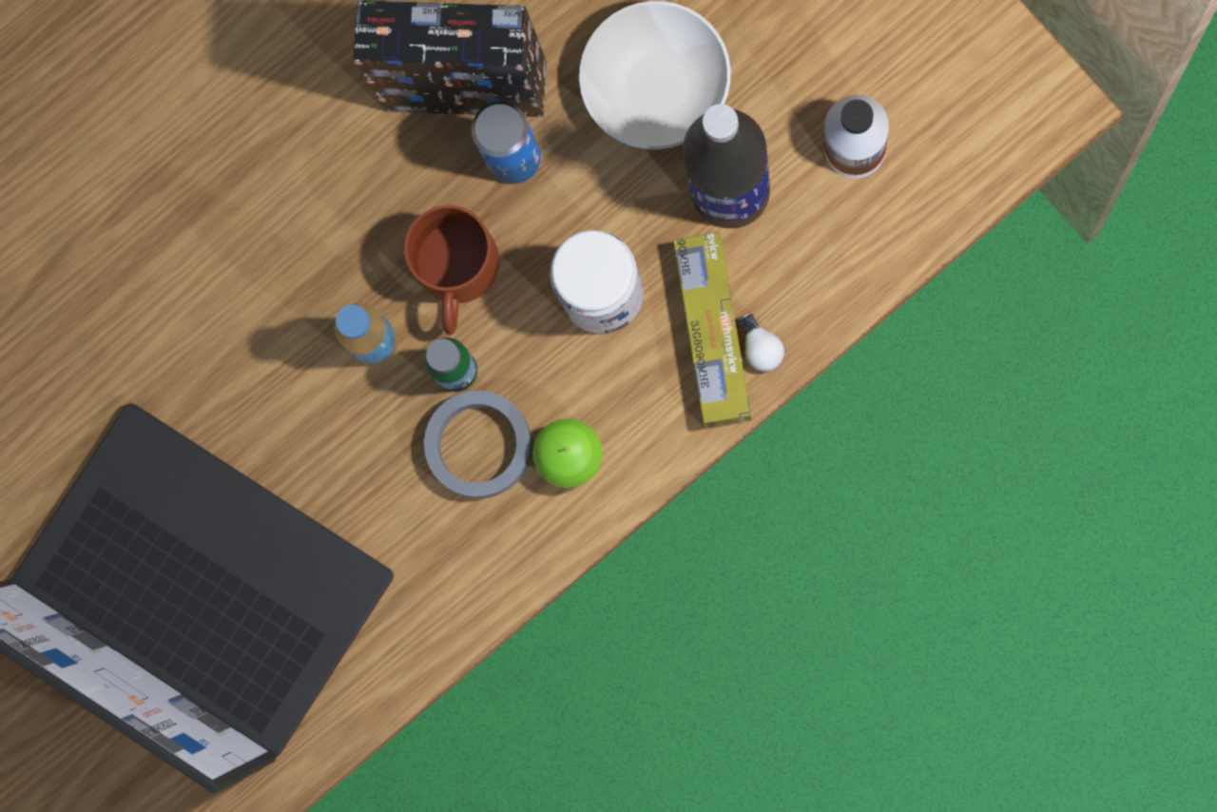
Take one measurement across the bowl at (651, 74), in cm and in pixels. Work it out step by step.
True size ≈ 14.4 cm
Edge pixels: (598, 125), (707, 21)
Apparent size = √((707 − 598)² + (125 − 21)²) = 151 px
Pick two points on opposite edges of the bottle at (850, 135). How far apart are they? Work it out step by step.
True size ≈ 5.7 cm
Edge pixels: (825, 134), (886, 138)
Apparent size = √((886 − 825)² + (138 − 134)²) = 61 px
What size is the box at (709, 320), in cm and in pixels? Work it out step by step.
True size ≈ 18.1 cm
Edge pixels: (696, 236), (727, 423)
Apparent size = √((727 − 696)² + (423 − 236)²) = 190 px
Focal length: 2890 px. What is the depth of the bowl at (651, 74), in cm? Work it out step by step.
Distance from the camera = focal length × true size ÷ apparent size = 2890 × 14.4 ÷ 151 = 275.6 cm
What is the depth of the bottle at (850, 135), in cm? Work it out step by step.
Distance from the camera = focal length × true size ÷ apparent size = 2890 × 5.7 ÷ 61 = 270.0 cm
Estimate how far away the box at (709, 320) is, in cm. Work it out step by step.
Distance from the camera = focal length × true size ÷ apparent size = 2890 × 18.1 ÷ 190 = 275.3 cm
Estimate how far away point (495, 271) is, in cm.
278.8
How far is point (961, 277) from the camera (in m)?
3.586
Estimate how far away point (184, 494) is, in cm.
278.6
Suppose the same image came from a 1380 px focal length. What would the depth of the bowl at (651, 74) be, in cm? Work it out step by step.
Distance from the camera = focal length × true size ÷ apparent size = 1380 × 14.4 ÷ 151 = 131.6 cm
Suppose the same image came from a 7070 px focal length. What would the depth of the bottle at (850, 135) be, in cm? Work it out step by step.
Distance from the camera = focal length × true size ÷ apparent size = 7070 × 5.7 ÷ 61 = 660.6 cm
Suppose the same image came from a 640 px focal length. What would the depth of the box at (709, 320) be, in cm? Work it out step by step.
Distance from the camera = focal length × true size ÷ apparent size = 640 × 18.1 ÷ 190 = 61.0 cm
